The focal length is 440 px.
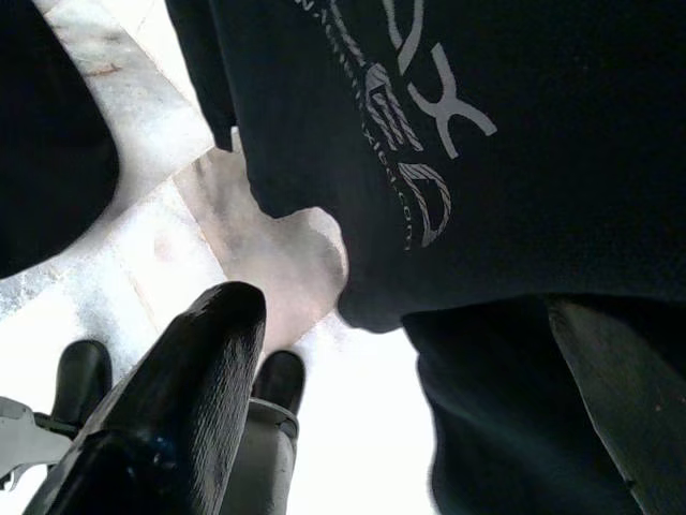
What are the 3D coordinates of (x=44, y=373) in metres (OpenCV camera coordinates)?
(-0.418, 0.176, 0.599)

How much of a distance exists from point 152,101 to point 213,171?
0.484 ft

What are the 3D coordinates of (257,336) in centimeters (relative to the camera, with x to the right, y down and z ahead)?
(-1.9, 1.9, 9.4)

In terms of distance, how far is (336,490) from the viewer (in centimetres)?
61.3

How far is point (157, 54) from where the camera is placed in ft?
2.22

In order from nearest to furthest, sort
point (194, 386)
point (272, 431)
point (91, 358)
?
point (194, 386)
point (272, 431)
point (91, 358)

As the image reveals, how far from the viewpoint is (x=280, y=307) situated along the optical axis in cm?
63.3

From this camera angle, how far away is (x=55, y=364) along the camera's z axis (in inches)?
23.69

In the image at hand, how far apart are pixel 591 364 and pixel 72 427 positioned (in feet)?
2.17

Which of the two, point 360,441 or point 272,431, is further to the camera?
point 360,441

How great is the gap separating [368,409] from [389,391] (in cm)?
4.1

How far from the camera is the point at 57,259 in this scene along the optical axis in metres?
0.61

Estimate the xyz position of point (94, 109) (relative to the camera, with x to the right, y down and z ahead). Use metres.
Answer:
(-0.376, -0.209, 0.649)

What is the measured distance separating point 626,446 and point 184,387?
76 mm

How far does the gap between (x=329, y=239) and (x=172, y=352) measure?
22.83 inches

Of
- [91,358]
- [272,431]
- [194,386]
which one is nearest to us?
[194,386]

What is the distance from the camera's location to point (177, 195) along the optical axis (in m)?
0.64

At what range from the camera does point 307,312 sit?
0.63m

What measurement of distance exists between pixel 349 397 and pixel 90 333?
1.255 ft

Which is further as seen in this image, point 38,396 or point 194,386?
point 38,396

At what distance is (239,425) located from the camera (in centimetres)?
8.6

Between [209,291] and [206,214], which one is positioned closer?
[209,291]

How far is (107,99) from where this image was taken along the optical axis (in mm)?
658
